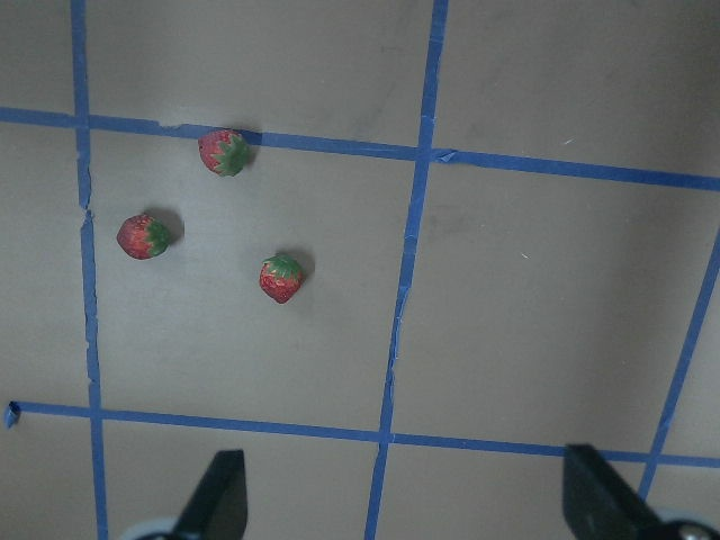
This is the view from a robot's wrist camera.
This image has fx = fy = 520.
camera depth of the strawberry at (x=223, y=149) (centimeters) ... 34.6
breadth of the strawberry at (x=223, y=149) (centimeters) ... 3.3
